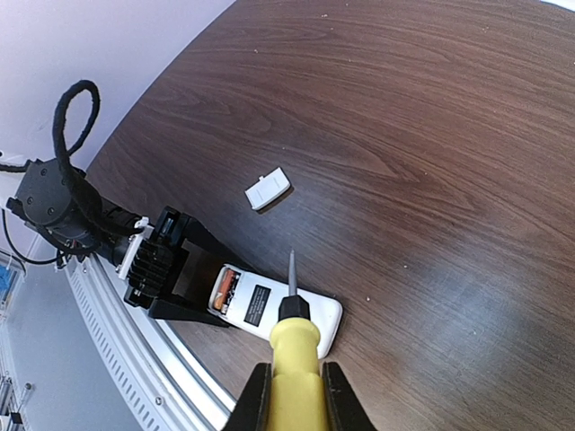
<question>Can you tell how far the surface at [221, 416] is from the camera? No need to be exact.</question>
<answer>~25 cm</answer>
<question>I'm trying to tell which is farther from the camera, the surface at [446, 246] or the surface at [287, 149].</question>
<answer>the surface at [287, 149]</answer>
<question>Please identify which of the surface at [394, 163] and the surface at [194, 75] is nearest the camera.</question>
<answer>the surface at [394, 163]</answer>
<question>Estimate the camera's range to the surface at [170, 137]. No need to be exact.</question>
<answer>~48 cm</answer>
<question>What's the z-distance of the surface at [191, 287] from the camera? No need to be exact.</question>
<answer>~33 cm</answer>
